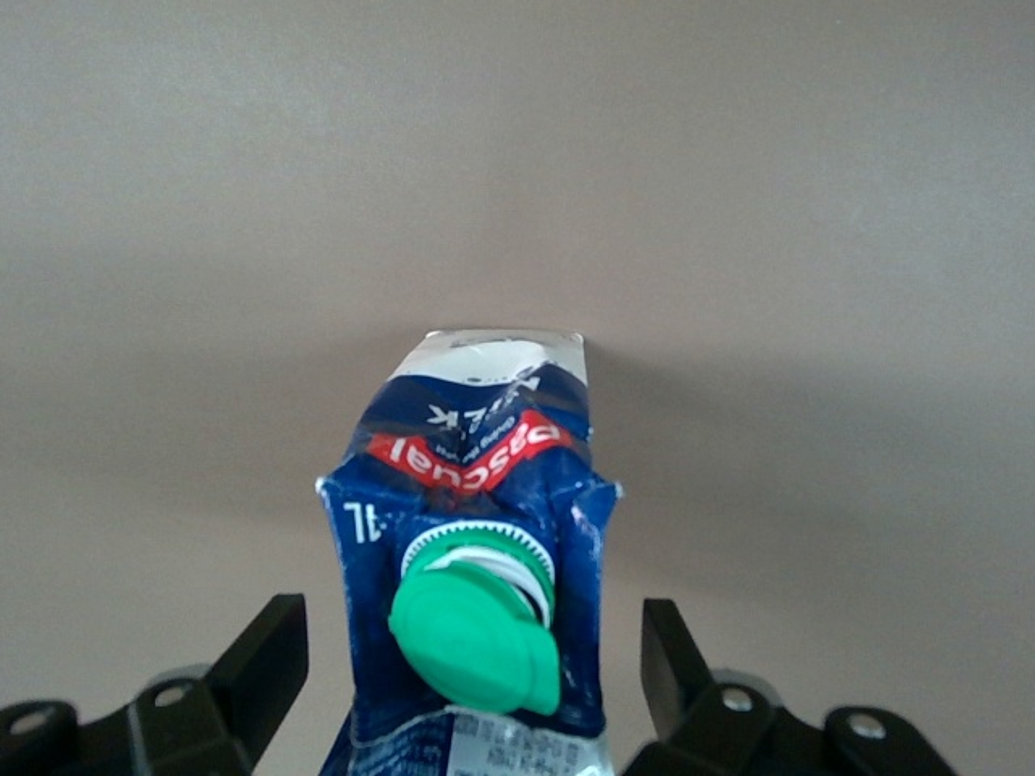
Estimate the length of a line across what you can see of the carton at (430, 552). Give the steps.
Physical size ≈ 5.1 cm
Opposite edges: (338, 552), (602, 552)
Apparent size = 602 − 338 = 264 px
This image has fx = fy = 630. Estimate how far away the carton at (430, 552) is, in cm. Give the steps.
Distance = focal length × physical size ÷ apparent size = 630 × 5.1 ÷ 264 = 12.2 cm
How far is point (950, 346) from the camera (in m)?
0.292
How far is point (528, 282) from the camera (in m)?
0.294
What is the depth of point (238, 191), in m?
0.289
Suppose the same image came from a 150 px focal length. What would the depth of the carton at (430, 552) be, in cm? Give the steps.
Distance = focal length × physical size ÷ apparent size = 150 × 5.1 ÷ 264 = 2.9 cm
